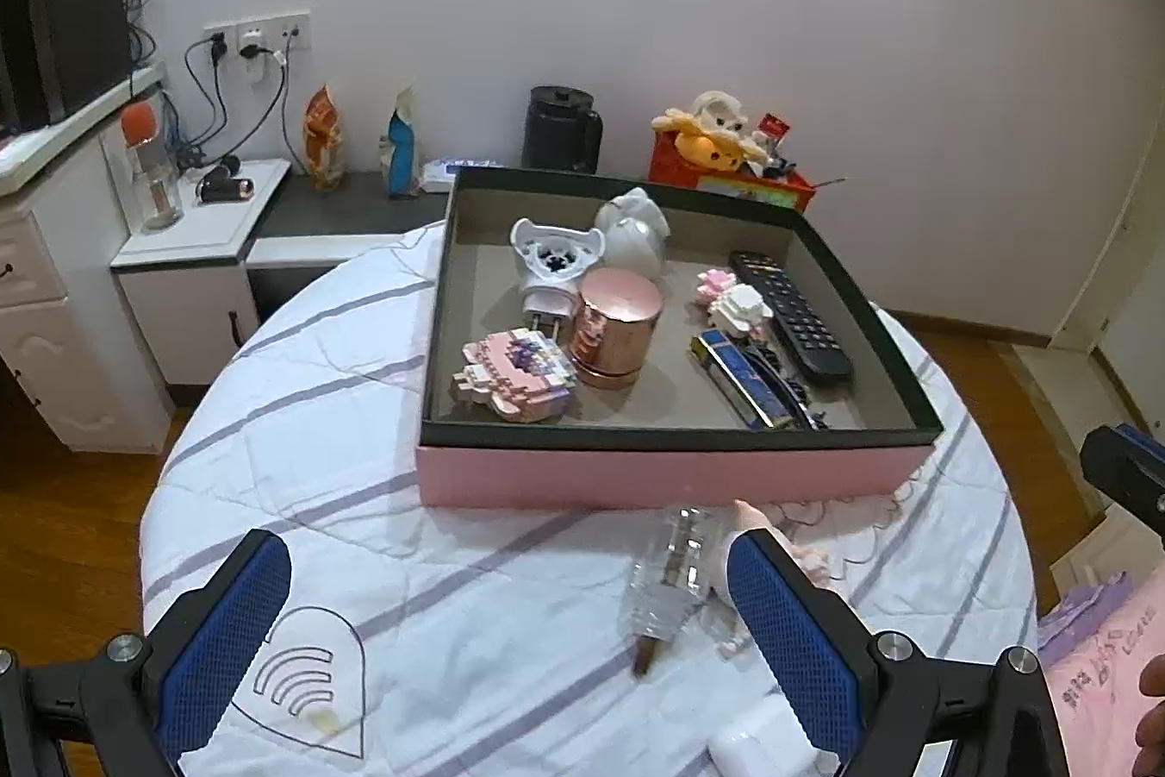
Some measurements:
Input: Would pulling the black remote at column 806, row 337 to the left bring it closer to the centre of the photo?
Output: yes
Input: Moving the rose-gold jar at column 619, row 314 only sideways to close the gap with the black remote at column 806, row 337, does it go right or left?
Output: right
